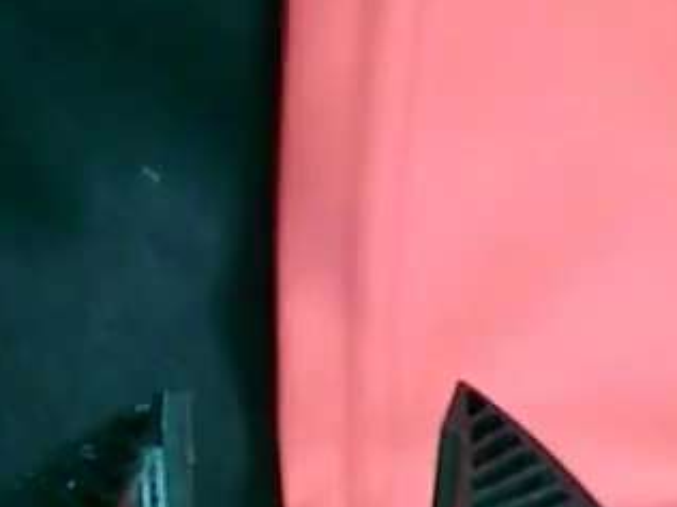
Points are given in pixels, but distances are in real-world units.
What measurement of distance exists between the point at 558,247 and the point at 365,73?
0.048 metres

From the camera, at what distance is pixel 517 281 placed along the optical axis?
17.9 centimetres

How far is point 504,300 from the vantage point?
7.05 inches

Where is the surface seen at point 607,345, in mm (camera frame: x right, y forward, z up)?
(50, 184, -17)

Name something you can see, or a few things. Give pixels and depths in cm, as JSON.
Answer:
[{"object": "red shirt", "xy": [633, 155], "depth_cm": 17.6}]

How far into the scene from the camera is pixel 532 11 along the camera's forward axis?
16.6 cm

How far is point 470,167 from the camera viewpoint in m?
0.171

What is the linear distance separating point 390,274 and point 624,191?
45 mm

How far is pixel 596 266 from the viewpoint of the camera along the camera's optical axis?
180mm

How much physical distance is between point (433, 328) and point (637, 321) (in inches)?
1.54

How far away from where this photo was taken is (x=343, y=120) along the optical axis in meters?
0.164

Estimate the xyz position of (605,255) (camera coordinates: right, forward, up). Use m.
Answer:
(0.049, 0.180, -0.001)

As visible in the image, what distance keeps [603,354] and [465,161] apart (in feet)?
0.152

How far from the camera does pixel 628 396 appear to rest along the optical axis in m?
0.187

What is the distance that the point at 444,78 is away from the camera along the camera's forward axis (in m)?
0.166
